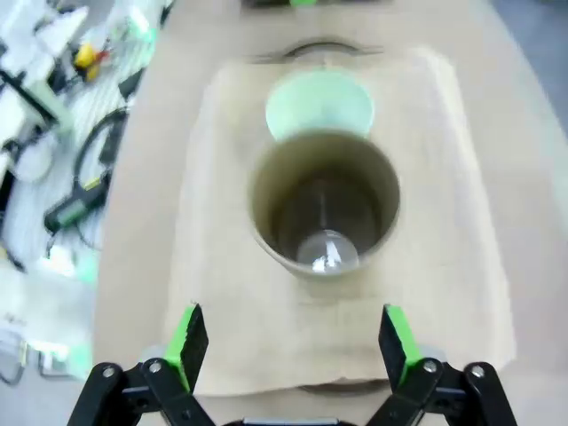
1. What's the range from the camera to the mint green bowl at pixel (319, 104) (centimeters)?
34.6 cm
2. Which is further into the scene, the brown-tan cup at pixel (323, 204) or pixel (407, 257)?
pixel (407, 257)
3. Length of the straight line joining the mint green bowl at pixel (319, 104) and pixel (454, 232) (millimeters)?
203 mm
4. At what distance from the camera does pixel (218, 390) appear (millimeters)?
281 mm
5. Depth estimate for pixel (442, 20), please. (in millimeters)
435 mm
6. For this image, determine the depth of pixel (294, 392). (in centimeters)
28.1 cm
